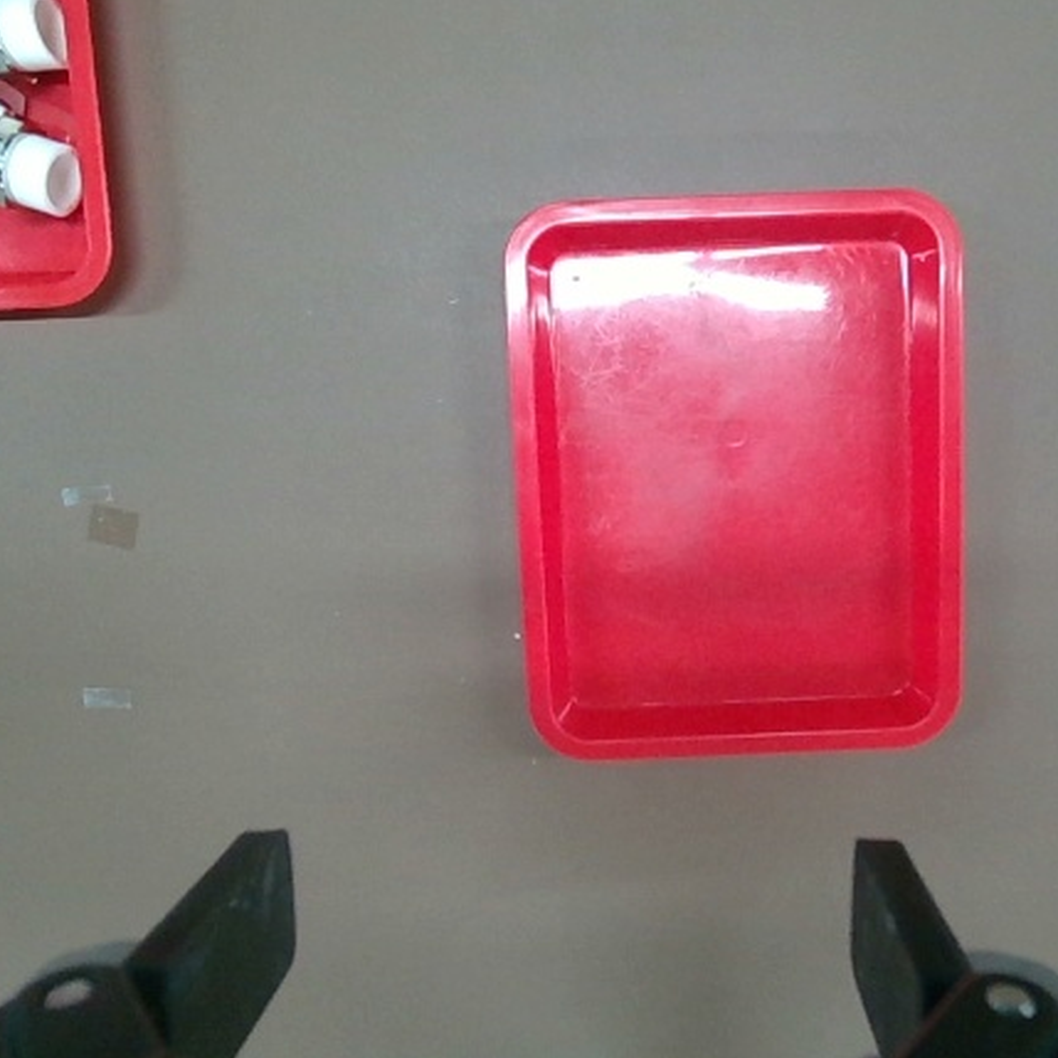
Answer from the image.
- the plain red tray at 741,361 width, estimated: 0.262 meters
